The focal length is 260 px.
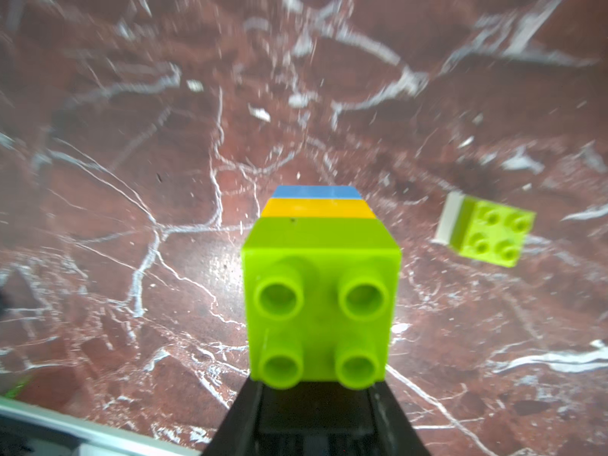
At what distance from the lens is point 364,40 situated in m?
0.16

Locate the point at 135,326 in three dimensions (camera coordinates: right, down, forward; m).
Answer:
(-0.148, 0.081, 0.233)

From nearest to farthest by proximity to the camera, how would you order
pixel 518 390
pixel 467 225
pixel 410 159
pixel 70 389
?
pixel 467 225, pixel 410 159, pixel 518 390, pixel 70 389

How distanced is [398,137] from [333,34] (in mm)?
76

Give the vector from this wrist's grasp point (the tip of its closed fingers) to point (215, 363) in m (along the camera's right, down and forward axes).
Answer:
(-0.082, 0.062, 0.136)

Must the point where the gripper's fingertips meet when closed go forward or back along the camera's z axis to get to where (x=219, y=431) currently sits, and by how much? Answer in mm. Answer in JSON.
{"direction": "back", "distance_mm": 31}

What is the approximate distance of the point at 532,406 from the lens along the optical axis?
20.7cm

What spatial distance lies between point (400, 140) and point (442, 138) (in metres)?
0.03

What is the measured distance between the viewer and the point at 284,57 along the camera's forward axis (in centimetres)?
17.2

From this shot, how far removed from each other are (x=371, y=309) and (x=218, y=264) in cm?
17.3

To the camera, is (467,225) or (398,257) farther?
(467,225)

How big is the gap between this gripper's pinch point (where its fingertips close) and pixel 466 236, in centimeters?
11.4

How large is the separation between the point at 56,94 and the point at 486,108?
0.31m

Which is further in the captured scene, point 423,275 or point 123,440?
point 123,440

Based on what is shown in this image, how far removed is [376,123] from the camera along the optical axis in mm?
174

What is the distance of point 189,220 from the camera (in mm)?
205

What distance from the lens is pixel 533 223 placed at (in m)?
0.18

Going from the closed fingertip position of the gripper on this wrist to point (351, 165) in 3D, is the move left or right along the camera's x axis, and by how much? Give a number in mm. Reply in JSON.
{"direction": "right", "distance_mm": 30}

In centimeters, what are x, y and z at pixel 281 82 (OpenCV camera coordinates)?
(-1.5, -9.4, 17.6)

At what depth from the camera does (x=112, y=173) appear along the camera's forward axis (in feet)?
0.67

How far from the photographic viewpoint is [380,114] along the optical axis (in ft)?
0.57

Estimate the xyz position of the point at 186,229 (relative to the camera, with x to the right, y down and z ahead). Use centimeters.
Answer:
(-9.3, 0.1, 20.7)

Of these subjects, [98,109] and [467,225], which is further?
[98,109]

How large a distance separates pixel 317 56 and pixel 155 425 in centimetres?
33.3

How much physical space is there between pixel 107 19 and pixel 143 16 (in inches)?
1.05

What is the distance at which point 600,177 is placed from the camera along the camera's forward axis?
16.5 cm

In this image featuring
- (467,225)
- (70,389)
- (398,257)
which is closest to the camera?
(398,257)
